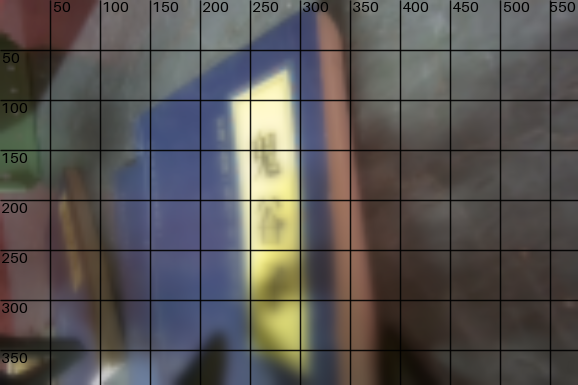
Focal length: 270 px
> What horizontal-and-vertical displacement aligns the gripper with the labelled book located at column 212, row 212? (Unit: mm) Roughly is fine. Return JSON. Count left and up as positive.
{"left_mm": 36, "up_mm": 30}
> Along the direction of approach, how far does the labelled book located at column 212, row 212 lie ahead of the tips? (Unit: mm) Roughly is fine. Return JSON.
{"value_mm": 39}
